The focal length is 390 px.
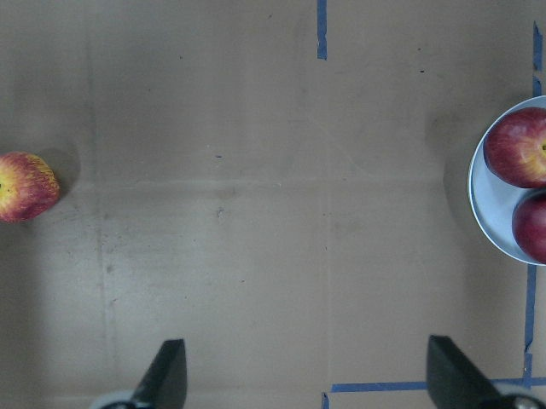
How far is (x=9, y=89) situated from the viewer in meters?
0.424

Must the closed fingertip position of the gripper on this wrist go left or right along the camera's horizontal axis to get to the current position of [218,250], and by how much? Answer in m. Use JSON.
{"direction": "left", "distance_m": 0.077}

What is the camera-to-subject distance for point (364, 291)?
44.8 centimetres

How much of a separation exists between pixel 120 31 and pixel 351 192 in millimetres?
304

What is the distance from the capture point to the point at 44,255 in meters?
0.440

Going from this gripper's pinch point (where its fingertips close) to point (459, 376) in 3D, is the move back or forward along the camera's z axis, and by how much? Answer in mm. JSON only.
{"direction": "back", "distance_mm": 40}

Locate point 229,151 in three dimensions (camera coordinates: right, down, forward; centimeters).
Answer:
(-5.4, -5.6, 43.3)

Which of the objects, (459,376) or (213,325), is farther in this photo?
(213,325)

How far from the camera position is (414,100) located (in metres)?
0.431

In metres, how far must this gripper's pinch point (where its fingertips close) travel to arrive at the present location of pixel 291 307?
0.294

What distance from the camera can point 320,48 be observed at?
1.396 ft

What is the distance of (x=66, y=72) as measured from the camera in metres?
0.423

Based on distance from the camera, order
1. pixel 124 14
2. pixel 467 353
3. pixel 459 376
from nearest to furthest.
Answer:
pixel 459 376 < pixel 124 14 < pixel 467 353

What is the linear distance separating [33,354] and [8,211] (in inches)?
7.12

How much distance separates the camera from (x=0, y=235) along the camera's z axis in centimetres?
43.8

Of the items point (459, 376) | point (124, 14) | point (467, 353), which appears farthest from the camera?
point (467, 353)

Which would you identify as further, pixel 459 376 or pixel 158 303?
pixel 158 303

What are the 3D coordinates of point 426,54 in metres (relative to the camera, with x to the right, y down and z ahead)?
(0.161, -0.161, 0.428)

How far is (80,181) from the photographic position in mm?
433

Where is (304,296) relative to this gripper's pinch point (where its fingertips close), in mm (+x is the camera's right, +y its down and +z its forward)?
(19, 47, 287)

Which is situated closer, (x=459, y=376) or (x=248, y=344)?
(x=459, y=376)

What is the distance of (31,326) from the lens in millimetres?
446

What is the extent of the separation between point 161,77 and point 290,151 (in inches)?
6.29

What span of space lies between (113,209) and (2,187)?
0.104 m

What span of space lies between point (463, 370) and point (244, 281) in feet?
1.119

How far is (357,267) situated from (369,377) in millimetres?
132

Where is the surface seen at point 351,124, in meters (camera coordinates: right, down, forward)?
(0.080, -0.085, 0.433)
